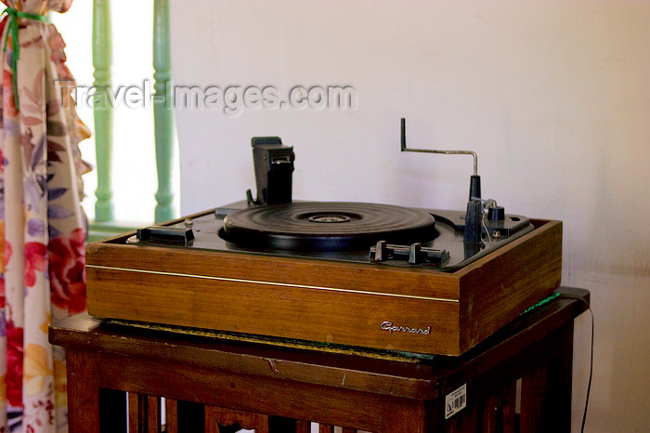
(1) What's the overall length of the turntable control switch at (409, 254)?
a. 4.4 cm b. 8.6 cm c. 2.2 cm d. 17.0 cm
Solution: b
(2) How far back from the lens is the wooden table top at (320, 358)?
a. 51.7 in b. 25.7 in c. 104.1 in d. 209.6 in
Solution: a
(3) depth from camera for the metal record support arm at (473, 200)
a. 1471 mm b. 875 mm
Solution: a
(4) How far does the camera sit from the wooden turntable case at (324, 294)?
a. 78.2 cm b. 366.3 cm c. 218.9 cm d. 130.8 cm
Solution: d
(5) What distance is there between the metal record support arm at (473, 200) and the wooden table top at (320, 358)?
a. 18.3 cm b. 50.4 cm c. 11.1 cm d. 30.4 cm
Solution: d
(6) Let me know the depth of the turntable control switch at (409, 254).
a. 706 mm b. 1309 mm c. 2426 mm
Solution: b
